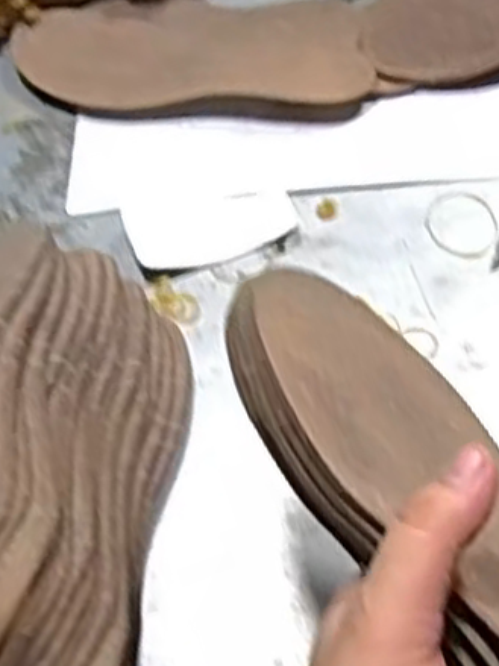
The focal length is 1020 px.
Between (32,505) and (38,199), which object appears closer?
(32,505)

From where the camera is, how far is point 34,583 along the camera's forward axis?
0.42m

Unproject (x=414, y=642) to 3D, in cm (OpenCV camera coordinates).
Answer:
(5.0, 9.1, 31.4)

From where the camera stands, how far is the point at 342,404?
0.40 meters

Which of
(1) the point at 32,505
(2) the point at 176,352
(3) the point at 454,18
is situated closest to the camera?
(1) the point at 32,505

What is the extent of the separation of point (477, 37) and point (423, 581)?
16.98 inches

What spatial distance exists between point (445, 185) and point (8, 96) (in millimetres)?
318

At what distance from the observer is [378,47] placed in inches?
26.50

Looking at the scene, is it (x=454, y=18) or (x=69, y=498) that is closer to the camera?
(x=69, y=498)

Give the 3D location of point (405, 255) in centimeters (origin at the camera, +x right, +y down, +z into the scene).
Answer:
(9.4, -4.7, 60.7)

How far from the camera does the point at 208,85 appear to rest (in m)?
0.70

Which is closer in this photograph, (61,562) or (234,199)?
(61,562)

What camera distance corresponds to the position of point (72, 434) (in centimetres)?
49.4

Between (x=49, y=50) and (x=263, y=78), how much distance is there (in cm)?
16.1

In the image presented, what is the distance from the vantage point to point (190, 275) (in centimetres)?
61.8

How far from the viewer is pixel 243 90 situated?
692mm

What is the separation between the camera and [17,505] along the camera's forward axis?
44.4cm

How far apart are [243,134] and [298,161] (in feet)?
0.16

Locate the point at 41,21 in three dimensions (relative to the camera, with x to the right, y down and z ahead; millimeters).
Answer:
(-152, -227, 734)

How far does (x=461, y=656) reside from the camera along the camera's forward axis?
0.34m

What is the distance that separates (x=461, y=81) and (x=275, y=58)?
13.0cm

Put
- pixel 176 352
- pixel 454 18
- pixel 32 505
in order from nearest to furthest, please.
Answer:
pixel 32 505 → pixel 176 352 → pixel 454 18

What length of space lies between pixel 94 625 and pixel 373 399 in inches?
6.38
